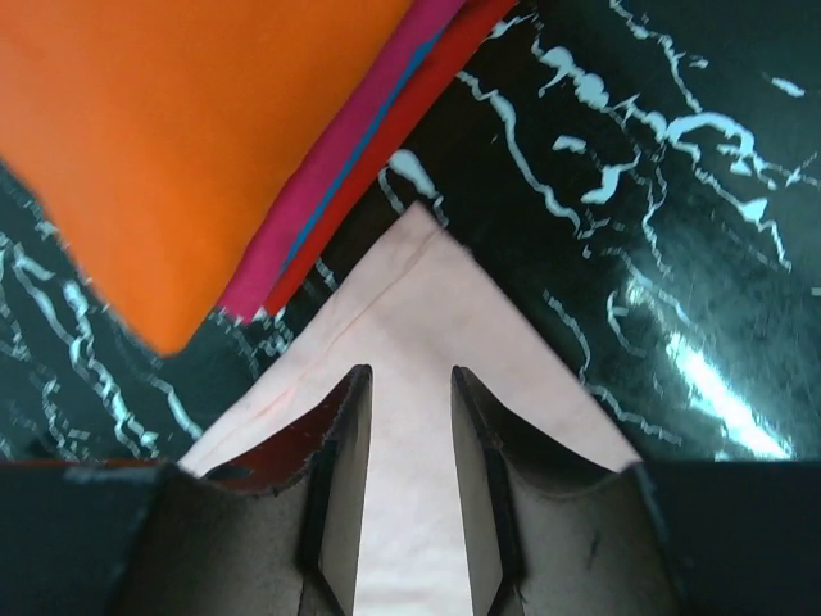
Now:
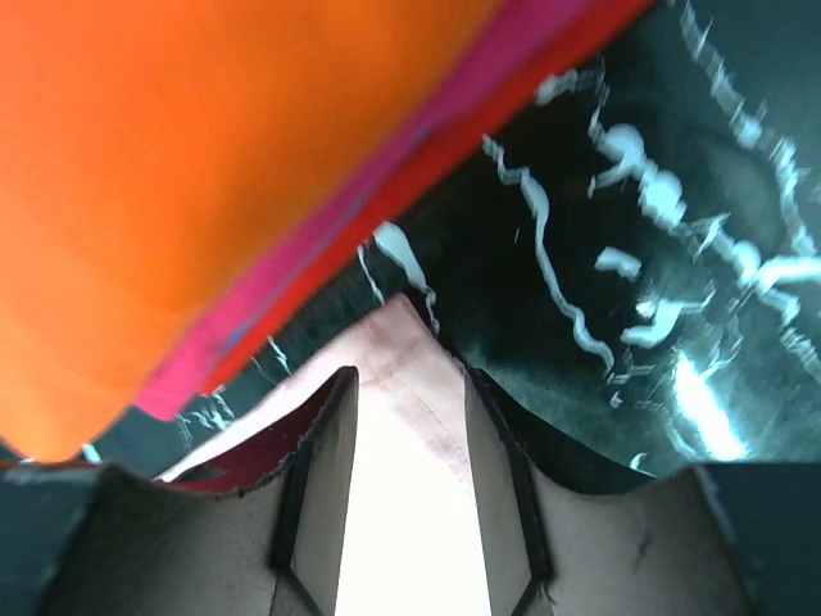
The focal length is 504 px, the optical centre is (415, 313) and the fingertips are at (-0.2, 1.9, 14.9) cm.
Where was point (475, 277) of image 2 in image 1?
[469, 177]
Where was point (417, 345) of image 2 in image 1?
[431, 237]
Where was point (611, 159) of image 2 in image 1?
[551, 67]
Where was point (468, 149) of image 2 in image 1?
[450, 73]
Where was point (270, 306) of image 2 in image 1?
[314, 225]
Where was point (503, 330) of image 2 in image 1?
[495, 215]
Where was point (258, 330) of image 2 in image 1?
[306, 251]
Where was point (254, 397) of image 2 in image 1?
[306, 318]
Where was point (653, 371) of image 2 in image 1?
[609, 222]
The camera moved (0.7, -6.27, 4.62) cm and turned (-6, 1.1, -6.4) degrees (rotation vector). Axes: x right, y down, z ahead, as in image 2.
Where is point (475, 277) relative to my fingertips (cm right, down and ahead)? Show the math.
Match in image 1: (469, 177)
Lens distortion: small
Without the rotation = (469, 177) rotated by (6, -1.1, 6.4) degrees = (479, 126)
Shift in y = 126 - 277 = -151 px
Pixels from centre = 126 - 313 = -187 px
Depth = (focal length · move down - pixels from centre · move ahead) / shift = (504 · (-6.27) - (-187) · 4.62) / (-151) = (-3160.08 - (-863.94)) / (-151) = -2296.14 / (-151) = 15.2 cm
Right of the camera = (x - centre x) · depth / focal length = (475 - 415) · 15.2 / 504 = 1.8 cm
Down from the camera = (y - centre y) · depth / focal length = (277 - 313) · 15.2 / 504 = -1.1 cm
Offset = (right, down, depth) - fingertips = (1.8, -1.1, 15.2) - (-0.2, 1.9, 14.9) = (2.0, -3.0, 0.3) cm
Between the fingers? no
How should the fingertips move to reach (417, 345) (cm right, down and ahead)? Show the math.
Match in image 1: (431, 237)
Lens distortion: small
Without the rotation = (431, 237) rotated by (6, -1.1, 6.4) degrees = (433, 184)
Shift in y = 184 - 345 = -161 px
Pixels from centre = 184 - 313 = -129 px
Depth = (focal length · move down - pixels from centre · move ahead) / shift = (504 · (-6.27) - (-129) · 4.62) / (-161) = (-3160.08 - (-595.98)) / (-161) = -2564.1 / (-161) = 15.9 cm
Right of the camera = (x - centre x) · depth / focal length = (417 - 415) · 15.9 / 504 = 0.1 cm
Down from the camera = (y - centre y) · depth / focal length = (345 - 313) · 15.9 / 504 = 1.0 cm
Offset = (right, down, depth) - fingertips = (0.1, 1.0, 15.9) - (-0.2, 1.9, 14.9) = (0.3, -0.9, 1.0) cm
Between the fingers? maybe
